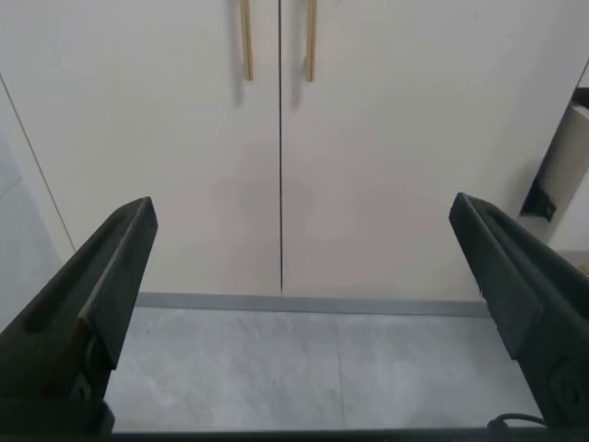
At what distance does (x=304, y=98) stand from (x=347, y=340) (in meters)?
0.554

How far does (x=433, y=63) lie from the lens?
54.9 centimetres

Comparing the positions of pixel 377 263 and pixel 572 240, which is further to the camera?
pixel 377 263

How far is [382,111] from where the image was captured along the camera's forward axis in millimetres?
593

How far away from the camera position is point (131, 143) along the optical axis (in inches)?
24.32

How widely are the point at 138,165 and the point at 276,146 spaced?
0.762 ft

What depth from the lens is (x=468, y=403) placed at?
31.31 inches

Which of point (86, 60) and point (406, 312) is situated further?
point (406, 312)

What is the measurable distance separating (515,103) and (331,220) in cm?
33.6

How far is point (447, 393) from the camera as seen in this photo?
2.648ft

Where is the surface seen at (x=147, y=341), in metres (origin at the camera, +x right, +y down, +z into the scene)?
(-0.329, 0.272, 0.867)

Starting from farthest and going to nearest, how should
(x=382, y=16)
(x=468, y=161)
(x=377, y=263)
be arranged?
1. (x=377, y=263)
2. (x=468, y=161)
3. (x=382, y=16)

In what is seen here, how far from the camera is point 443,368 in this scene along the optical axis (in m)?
0.846

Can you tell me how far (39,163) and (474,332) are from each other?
94.8 centimetres

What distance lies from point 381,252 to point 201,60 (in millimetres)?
472

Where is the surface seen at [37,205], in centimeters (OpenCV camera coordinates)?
(-46.0, -2.8, 68.1)

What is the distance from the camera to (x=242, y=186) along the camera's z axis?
2.213ft

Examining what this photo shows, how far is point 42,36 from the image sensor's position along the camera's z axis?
51.6 cm

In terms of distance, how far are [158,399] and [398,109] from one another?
700 millimetres

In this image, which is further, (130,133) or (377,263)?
(377,263)

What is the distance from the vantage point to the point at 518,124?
60.6cm

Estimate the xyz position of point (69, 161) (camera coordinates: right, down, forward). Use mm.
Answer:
(-372, -98, 634)

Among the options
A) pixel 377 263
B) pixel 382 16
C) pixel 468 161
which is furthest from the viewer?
pixel 377 263
